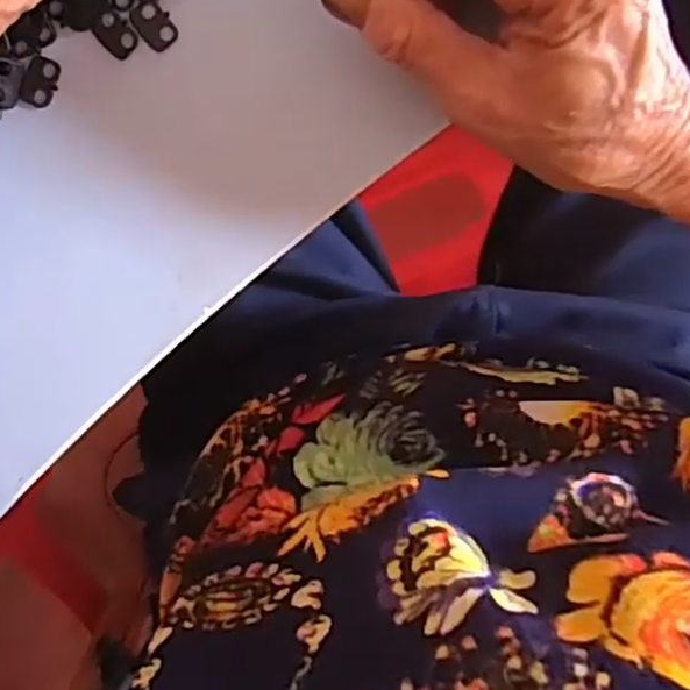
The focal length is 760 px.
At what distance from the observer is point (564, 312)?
41.4 cm

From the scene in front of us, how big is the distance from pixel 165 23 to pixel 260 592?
0.211 m

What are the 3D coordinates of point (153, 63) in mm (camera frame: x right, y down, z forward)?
(-70, -103, 256)

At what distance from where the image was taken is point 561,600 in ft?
0.841

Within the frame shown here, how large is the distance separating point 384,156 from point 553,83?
75 mm

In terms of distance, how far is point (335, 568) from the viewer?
0.955 feet

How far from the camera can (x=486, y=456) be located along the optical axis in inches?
13.66

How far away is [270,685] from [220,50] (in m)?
0.210

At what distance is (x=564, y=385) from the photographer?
37.3 cm

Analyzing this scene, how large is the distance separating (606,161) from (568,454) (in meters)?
0.144

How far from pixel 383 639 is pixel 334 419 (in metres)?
0.129

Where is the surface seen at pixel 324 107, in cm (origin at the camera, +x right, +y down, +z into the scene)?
(-0.8, -8.8, 26.7)

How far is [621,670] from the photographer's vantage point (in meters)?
0.219

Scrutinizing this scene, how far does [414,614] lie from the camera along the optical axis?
25.3cm

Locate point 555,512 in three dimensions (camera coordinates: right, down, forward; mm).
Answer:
(74, 56, 308)

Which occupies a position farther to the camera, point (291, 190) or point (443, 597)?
point (291, 190)

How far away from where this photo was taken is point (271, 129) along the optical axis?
269 mm

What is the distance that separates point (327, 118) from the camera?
0.268 meters

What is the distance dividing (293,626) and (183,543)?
0.143 m
